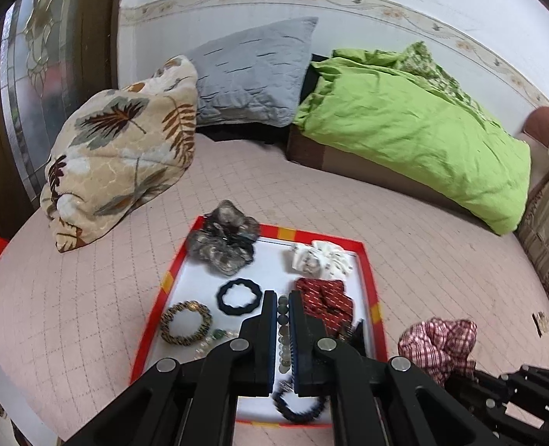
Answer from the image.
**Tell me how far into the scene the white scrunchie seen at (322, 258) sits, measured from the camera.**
Around 11.2in.

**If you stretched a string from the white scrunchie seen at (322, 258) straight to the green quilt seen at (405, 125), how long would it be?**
Around 15.6in.

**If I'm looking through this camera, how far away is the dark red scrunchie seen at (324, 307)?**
Around 10.2in.

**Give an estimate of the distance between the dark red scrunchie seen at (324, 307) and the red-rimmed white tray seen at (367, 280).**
Around 3.6in.

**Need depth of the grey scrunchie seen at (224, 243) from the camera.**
Around 11.8in.

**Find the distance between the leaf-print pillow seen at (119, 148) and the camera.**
Around 13.0in.

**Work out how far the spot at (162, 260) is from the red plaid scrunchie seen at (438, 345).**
Around 13.3in.

